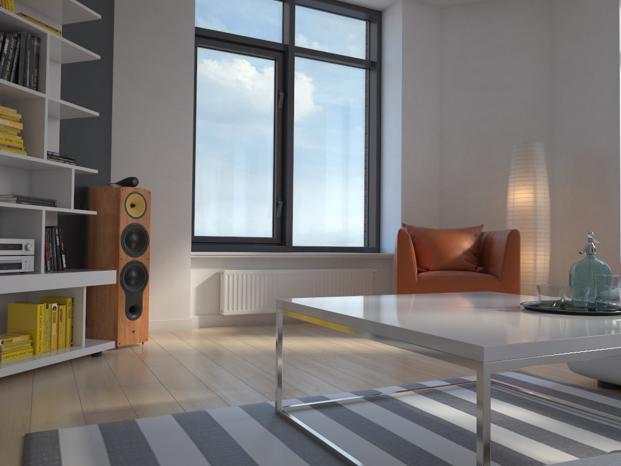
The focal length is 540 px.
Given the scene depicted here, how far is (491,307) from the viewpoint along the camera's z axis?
185 centimetres

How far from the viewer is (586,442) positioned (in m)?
1.77

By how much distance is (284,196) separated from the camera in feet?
16.1

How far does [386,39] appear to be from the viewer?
17.2 feet

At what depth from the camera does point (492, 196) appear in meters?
5.03

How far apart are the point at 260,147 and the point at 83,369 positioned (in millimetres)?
2664

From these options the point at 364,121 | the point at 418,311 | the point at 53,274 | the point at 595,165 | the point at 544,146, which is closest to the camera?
the point at 418,311

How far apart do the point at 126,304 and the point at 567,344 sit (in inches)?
109

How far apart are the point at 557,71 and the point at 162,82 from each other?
11.3 feet

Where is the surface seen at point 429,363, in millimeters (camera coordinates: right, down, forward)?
(667, 735, 3023)

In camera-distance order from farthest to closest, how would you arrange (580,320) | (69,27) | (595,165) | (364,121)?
(364,121) → (595,165) → (69,27) → (580,320)

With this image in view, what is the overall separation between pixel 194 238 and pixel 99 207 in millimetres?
1220

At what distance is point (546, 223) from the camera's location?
14.6ft

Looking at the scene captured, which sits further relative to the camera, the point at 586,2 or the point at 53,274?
the point at 586,2

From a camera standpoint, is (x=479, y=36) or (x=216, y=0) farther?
(x=479, y=36)

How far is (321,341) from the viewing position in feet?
12.2

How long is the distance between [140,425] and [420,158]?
3.85 meters

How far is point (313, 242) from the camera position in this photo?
200 inches

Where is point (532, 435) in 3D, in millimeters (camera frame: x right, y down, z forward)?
(755, 689, 1826)

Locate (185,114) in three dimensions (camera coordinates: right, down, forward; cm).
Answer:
(-96, -90, 410)

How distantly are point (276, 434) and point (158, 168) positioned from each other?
2678 mm

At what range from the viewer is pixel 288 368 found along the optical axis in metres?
2.88

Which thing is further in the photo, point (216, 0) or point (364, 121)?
point (364, 121)
